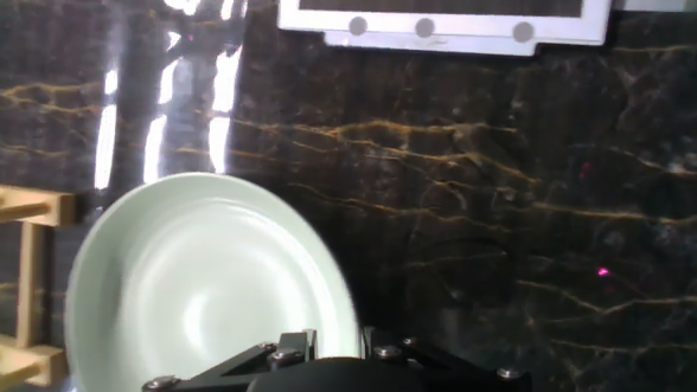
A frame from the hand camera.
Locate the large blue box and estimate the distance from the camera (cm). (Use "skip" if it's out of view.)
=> skip
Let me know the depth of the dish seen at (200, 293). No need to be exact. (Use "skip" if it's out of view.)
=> 34 cm.
